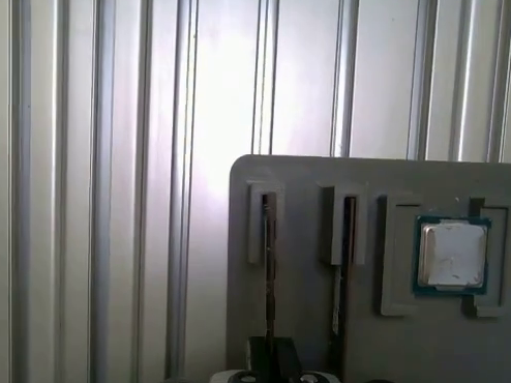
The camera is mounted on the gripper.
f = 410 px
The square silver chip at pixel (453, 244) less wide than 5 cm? yes
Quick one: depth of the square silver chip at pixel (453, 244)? about 7.4 in
